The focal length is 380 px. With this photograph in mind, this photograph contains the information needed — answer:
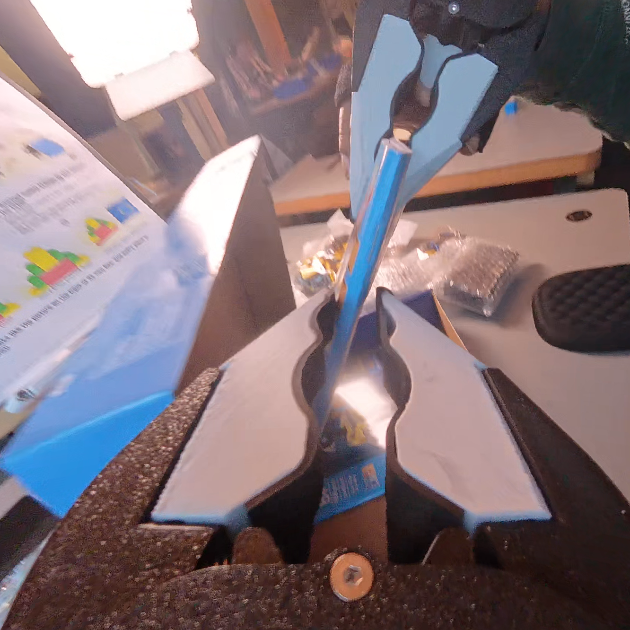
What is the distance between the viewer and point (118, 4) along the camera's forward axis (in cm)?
62.4

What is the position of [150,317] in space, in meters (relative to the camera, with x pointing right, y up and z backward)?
(-0.061, -0.002, -0.155)

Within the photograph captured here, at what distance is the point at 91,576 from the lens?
5.8cm

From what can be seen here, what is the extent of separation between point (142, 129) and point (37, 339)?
0.603m

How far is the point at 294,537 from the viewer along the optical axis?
309 millimetres

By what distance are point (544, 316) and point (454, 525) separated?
415 mm

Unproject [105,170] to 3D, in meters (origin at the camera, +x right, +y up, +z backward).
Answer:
(-0.256, 0.179, -0.530)

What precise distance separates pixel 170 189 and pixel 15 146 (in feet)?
1.608

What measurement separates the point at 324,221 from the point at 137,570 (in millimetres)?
932

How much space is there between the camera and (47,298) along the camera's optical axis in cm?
44.2

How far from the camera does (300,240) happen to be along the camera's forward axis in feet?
2.861

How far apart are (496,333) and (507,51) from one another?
0.312m

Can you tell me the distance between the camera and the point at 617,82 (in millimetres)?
259

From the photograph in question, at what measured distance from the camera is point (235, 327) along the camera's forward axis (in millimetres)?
229

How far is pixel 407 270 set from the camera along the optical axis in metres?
0.526

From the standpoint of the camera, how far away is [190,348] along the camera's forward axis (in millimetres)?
125

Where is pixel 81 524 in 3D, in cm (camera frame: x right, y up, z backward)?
(-3.7, -3.4, -6.6)

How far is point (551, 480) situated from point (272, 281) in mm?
386
